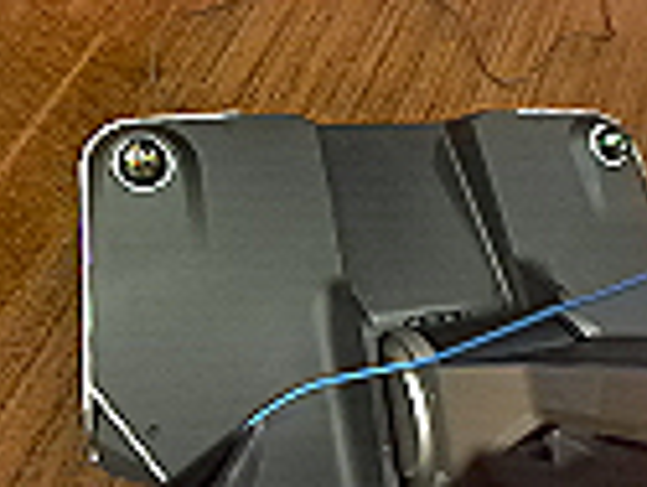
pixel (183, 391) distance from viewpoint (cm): 38.7
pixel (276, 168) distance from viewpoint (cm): 46.2
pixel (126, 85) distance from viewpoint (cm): 73.4
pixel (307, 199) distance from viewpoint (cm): 45.8
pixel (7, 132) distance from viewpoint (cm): 67.8
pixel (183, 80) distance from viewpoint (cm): 75.9
